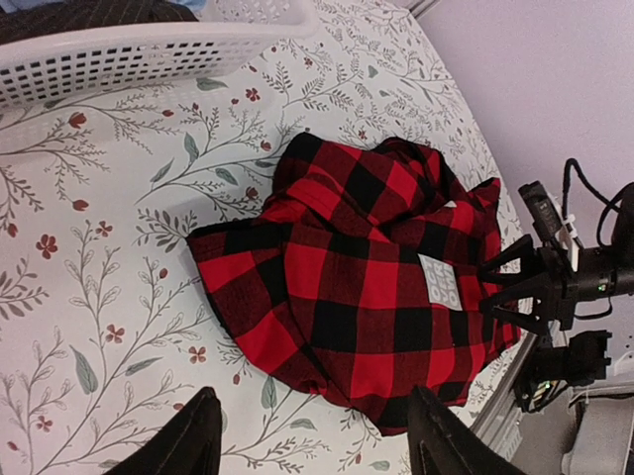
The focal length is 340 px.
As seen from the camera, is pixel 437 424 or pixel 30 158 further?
pixel 30 158

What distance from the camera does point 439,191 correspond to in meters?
0.423

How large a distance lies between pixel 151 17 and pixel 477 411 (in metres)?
0.570

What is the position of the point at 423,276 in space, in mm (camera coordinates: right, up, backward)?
(98, -39, -289)

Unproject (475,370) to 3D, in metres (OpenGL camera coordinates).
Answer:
(0.166, -0.142, -0.302)

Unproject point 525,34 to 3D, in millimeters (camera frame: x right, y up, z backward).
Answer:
(425, 400, -504)

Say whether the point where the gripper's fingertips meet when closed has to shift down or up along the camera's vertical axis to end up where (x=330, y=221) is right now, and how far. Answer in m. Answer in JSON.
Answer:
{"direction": "up", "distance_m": 0.061}

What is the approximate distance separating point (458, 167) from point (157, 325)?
480 millimetres

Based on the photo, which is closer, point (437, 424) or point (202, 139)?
point (437, 424)

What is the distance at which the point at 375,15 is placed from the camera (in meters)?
0.522

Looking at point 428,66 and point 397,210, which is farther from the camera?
point 428,66

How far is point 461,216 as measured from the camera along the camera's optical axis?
35.5 centimetres

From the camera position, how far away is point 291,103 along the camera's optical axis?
1.128ft

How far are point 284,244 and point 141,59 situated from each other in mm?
173

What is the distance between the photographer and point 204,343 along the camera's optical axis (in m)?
0.232

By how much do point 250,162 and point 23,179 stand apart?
0.640ft

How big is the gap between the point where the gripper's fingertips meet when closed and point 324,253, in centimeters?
16.2

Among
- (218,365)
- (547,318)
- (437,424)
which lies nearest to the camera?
(437,424)

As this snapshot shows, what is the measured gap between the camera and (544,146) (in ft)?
1.837

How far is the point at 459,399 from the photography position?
0.293 m

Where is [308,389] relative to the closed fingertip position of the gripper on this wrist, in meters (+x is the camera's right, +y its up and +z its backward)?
(-0.004, -0.067, -0.145)

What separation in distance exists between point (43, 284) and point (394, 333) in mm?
271

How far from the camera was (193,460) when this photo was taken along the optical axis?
70 mm

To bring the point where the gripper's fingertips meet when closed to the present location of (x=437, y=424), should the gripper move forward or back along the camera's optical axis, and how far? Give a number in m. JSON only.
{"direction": "back", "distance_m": 0.024}

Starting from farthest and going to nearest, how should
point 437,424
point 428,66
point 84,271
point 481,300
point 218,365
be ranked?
point 428,66 > point 481,300 > point 218,365 > point 84,271 > point 437,424

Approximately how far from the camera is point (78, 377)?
17.5cm

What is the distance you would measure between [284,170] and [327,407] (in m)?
0.213
